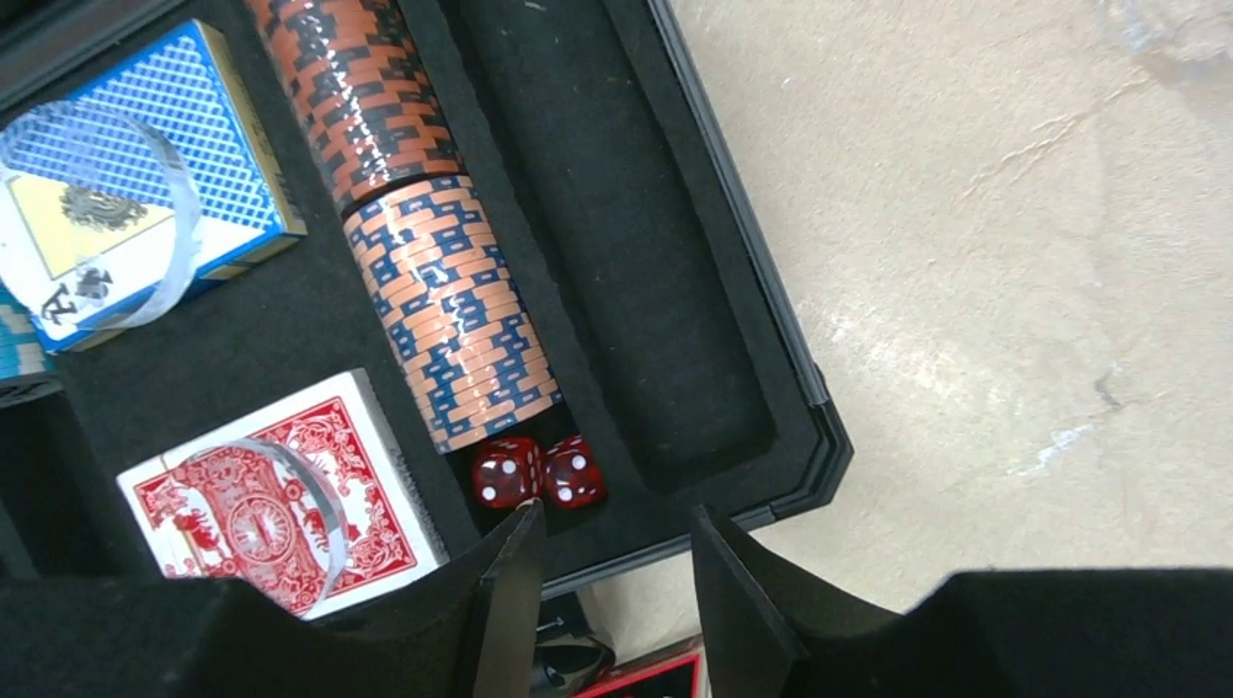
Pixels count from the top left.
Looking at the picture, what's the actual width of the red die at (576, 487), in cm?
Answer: 1.7 centimeters.
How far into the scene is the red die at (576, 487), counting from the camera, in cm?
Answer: 18.7 centimeters.
